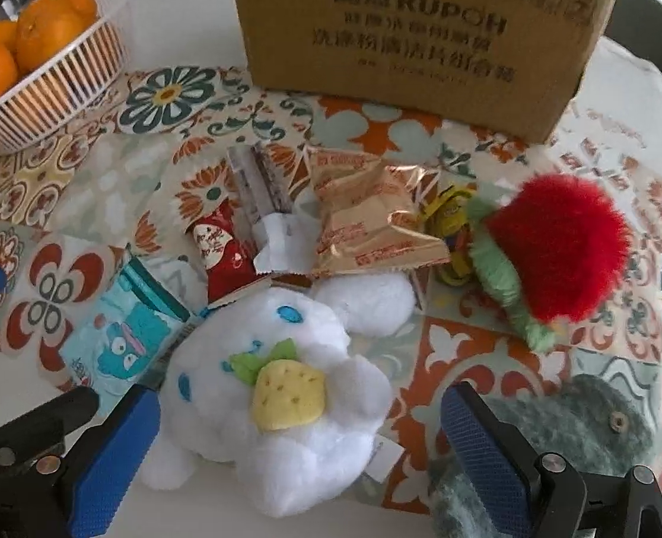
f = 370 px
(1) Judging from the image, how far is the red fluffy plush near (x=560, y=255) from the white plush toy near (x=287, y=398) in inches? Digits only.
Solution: 4.9
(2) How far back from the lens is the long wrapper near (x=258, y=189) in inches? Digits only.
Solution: 7.9
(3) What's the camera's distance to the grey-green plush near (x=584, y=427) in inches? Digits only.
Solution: 5.0
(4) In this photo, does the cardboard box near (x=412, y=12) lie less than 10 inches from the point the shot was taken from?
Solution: yes
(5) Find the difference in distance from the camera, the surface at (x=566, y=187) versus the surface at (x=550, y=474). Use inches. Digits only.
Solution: 3.1
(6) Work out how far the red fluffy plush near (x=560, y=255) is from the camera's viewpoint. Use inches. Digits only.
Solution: 5.3
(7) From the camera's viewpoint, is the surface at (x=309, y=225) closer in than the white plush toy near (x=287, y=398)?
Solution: no
